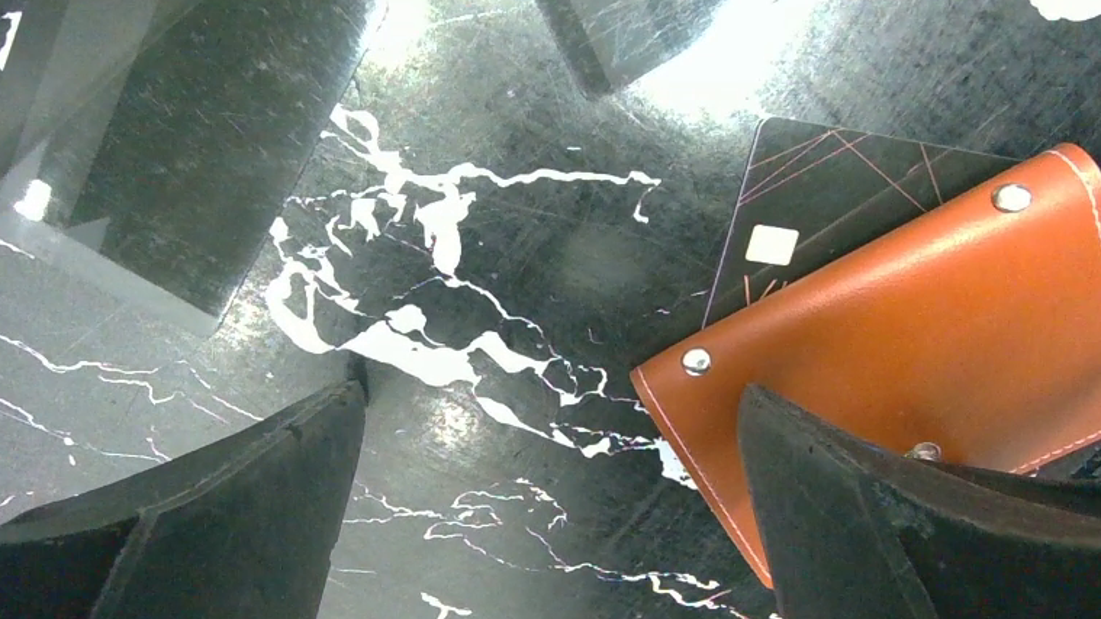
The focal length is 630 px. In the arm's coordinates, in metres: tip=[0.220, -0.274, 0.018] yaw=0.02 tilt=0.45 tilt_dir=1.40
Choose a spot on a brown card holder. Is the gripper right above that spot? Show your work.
Brown card holder: pixel (950, 341)
Where the gripper would land: (540, 386)
Error right in the image ≈ 0.089 m
Error up in the image ≈ 0.018 m
Image right, in the arm's axes = (cos(yaw), sin(yaw)) = (cos(0.02), sin(0.02)) = (1.000, 0.020)
Image up, in the arm's axes = (-sin(yaw), cos(yaw)) = (-0.020, 1.000)
Move = error right × image right + error up × image up = 0.089 × (1.000, 0.020) + 0.018 × (-0.020, 1.000) = (0.089, 0.020) m
Goal = tip + move = (0.220, -0.274) + (0.089, 0.020) = (0.309, -0.254) m
Distance to move = √(0.089² + 0.020²) = 0.091 m
Lined up (within 0.02 m)? 0.091 ≥ 0.02, so no
